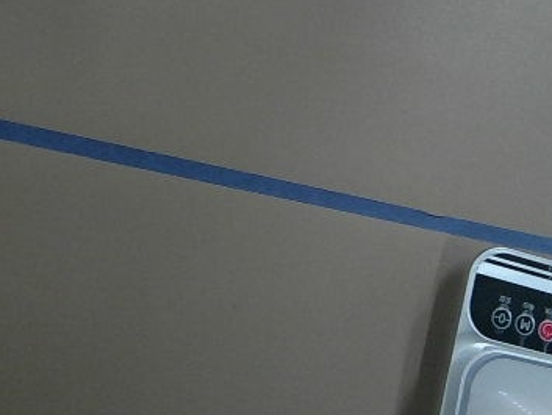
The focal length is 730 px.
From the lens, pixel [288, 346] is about 40.1 centimeters away.
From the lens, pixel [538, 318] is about 40.8 centimeters away.
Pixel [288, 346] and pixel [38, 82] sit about 19.3 centimeters from each other.
